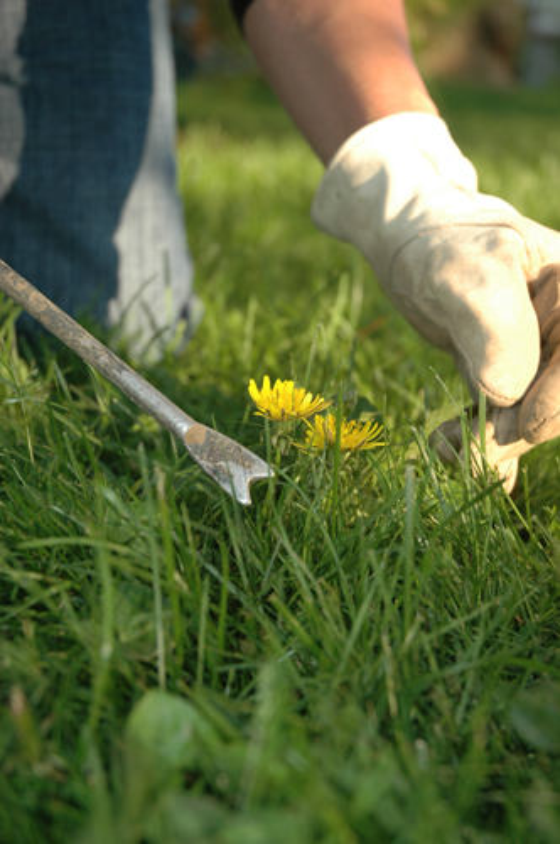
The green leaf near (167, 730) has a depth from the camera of forty-four centimetres.
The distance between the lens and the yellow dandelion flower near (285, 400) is fifty-six centimetres.
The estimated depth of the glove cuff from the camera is sixty-eight centimetres.
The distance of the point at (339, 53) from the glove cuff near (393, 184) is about eleven centimetres.
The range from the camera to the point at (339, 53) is seventy-one centimetres.
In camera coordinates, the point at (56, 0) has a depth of eighty-six centimetres.
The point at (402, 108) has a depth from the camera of seventy centimetres.
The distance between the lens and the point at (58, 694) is forty-eight centimetres.
